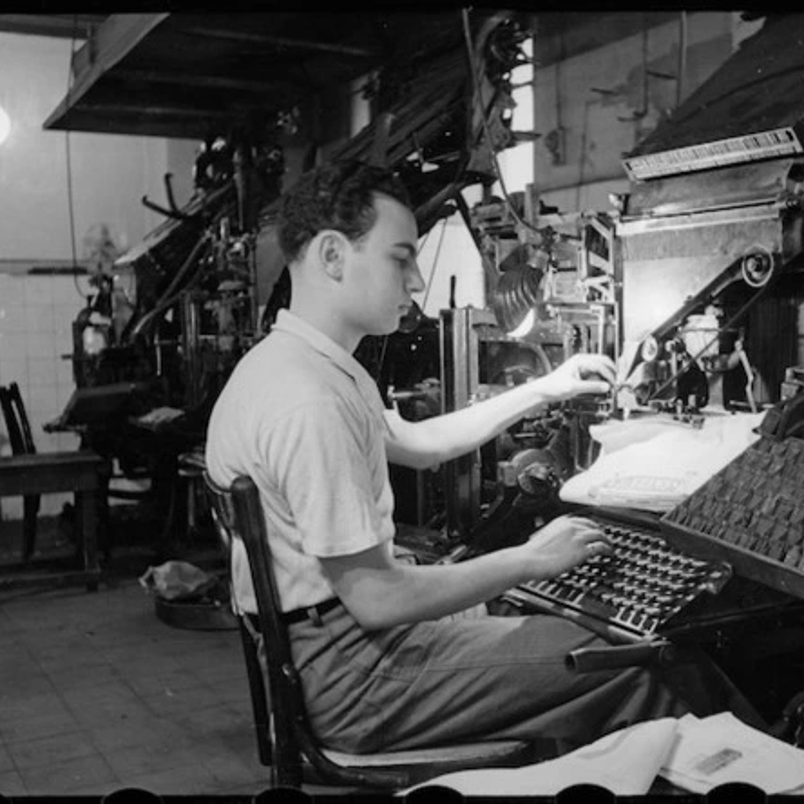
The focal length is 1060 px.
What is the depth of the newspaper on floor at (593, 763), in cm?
151.6
